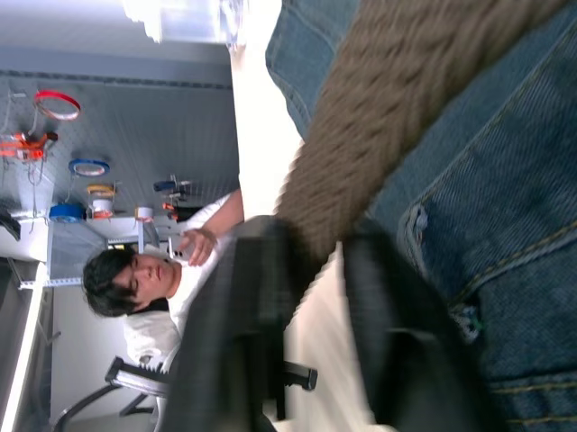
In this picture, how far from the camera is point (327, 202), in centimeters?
~7.5 centimetres

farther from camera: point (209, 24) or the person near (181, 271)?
the person near (181, 271)

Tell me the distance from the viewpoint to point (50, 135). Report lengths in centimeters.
~86.8 centimetres

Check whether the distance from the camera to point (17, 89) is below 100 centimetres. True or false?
true

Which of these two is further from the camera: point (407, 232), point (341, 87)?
point (407, 232)

